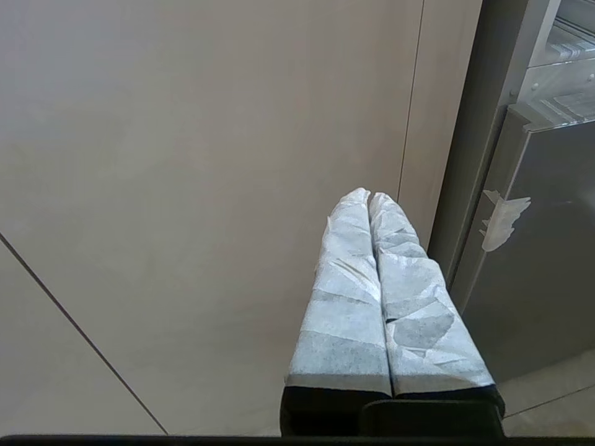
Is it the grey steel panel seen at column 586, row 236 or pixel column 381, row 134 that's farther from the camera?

grey steel panel seen at column 586, row 236

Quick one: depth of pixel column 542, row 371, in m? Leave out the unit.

0.996

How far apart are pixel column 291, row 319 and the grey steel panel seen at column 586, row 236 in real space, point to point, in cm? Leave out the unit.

47.3

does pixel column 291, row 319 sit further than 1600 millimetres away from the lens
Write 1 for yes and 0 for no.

0

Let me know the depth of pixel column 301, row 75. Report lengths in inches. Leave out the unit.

15.3

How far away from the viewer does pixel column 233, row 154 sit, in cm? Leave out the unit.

43.1

